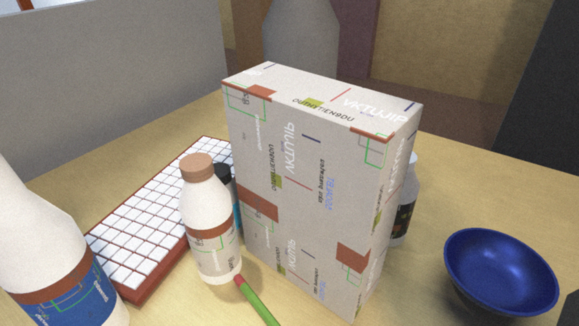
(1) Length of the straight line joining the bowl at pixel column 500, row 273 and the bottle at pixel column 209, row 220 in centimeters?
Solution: The actual distance between the bowl at pixel column 500, row 273 and the bottle at pixel column 209, row 220 is close to 32.8 centimetres.
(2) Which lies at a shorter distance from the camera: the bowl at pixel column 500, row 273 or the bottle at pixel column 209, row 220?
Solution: Between the bowl at pixel column 500, row 273 and the bottle at pixel column 209, row 220, the one that comes first in depth is the bottle.
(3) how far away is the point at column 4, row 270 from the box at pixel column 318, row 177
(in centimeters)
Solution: From the box at pixel column 318, row 177 to the point at column 4, row 270 it is 22.6 centimetres.
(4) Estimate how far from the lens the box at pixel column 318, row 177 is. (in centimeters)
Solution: The estimated depth of the box at pixel column 318, row 177 from the camera is 25.0 centimetres.
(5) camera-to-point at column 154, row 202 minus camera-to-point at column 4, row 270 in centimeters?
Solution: From the viewpoint, the point at column 154, row 202 is farther than the point at column 4, row 270 by approximately 23.5 centimetres.
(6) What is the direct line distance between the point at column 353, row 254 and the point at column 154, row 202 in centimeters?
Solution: The real-world distance between the point at column 353, row 254 and the point at column 154, row 202 is approximately 30.6 centimetres.
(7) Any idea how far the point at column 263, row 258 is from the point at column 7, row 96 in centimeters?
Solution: The actual distance between the point at column 263, row 258 and the point at column 7, row 96 is close to 47.8 centimetres.
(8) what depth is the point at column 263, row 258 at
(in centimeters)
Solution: The z-distance from the camera to the point at column 263, row 258 is 38.4 centimetres.
